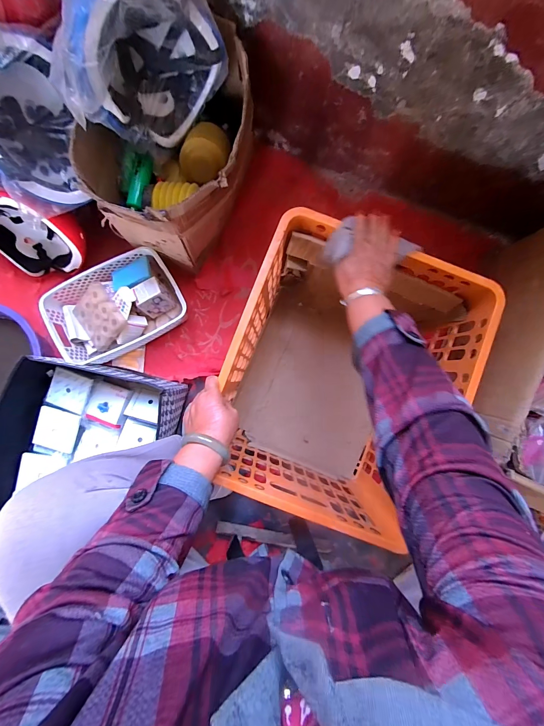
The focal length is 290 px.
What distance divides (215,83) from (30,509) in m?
0.713

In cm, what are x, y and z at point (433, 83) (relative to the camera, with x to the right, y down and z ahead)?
(28.2, -48.6, 50.1)

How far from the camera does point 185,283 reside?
0.731m

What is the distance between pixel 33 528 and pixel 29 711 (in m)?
0.168

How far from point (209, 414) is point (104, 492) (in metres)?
0.153

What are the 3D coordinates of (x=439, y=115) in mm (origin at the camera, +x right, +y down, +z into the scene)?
(319, -473, 548)

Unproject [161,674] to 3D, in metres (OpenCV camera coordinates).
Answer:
(-0.064, 0.181, 0.167)

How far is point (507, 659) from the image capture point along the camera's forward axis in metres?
0.141

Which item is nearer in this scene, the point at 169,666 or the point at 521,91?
the point at 169,666

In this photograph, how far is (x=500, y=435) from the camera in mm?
460

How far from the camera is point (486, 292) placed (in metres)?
0.480

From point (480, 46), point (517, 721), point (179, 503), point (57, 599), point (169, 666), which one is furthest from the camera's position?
point (480, 46)

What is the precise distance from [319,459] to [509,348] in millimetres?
460

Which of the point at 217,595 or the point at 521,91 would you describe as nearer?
the point at 217,595

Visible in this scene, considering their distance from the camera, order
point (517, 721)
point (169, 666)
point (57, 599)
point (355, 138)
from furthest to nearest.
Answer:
point (355, 138), point (57, 599), point (169, 666), point (517, 721)

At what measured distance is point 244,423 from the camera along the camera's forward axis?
73.1 cm

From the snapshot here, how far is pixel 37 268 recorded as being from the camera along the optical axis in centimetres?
71.9

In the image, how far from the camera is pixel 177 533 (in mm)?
315

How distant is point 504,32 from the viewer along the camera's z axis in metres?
0.414

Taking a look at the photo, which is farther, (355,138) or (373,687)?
(355,138)

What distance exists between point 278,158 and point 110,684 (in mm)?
922

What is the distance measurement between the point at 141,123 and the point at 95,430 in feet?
2.050

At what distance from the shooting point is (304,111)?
0.629 meters
